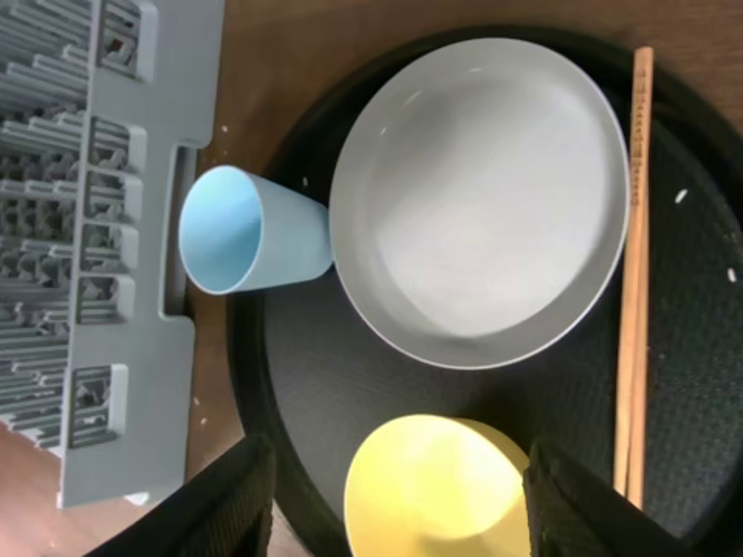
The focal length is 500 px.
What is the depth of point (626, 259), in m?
0.243
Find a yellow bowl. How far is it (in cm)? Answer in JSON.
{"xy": [434, 480], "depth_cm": 30.3}
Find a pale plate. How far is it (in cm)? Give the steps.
Location: (479, 206)
Endpoints: (479, 41), (479, 367)
Size in the image = 367 - 41 = 326 px
True size ~ 18.5 cm
Depth = focal length * true size / size in the image = 500 * 18.5 / 326 = 28.4 cm
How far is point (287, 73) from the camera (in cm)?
40.1
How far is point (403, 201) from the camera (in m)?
0.331
